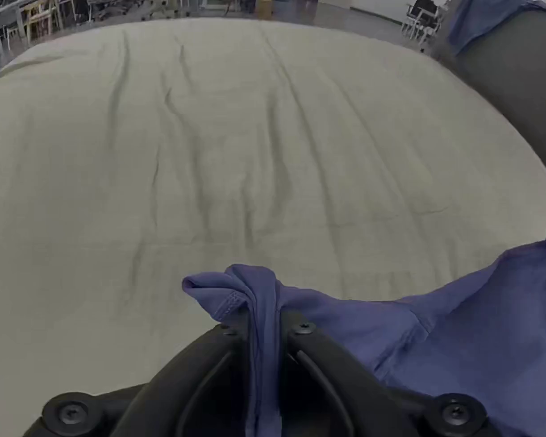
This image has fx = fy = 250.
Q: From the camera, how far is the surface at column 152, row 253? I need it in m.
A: 0.224 m from the camera.
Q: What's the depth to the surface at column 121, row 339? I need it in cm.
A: Maybe 17.5 cm.
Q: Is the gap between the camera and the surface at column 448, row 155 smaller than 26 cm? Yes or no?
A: No
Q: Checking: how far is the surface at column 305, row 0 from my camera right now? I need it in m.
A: Looks like 4.759 m.
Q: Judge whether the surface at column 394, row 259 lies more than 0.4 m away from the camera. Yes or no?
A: No
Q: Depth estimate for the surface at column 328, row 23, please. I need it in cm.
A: The camera is 339.6 cm from the surface at column 328, row 23.
